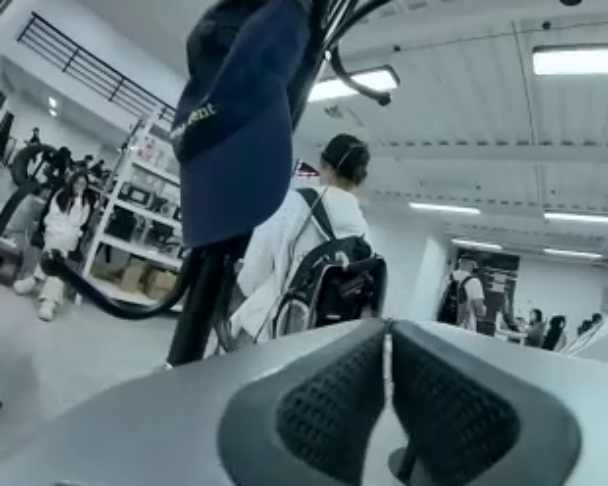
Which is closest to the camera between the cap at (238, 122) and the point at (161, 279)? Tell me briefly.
The cap at (238, 122), it seems.

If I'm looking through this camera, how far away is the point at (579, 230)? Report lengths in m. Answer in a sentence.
I'd estimate 3.55 metres.

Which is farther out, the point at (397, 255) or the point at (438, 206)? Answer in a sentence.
The point at (397, 255) is deeper.

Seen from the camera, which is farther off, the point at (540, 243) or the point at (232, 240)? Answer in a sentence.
The point at (540, 243), it's more distant.

